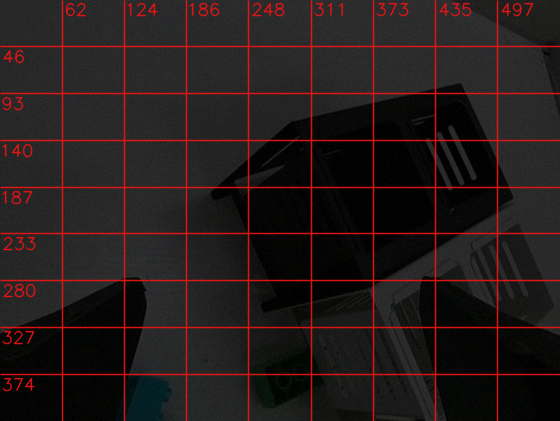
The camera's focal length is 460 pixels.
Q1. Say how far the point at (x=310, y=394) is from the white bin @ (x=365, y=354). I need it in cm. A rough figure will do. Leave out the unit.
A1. 9

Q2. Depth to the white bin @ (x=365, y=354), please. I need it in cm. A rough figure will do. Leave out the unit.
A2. 31

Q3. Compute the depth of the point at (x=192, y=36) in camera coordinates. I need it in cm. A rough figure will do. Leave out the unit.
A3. 42

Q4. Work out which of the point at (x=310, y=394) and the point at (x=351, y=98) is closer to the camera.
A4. point at (x=310, y=394)

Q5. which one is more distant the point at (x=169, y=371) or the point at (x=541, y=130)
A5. point at (x=541, y=130)

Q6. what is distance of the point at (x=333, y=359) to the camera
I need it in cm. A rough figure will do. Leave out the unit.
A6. 34

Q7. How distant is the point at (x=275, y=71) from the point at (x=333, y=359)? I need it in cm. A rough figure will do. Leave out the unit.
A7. 28

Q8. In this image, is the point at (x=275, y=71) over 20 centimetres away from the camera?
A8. yes

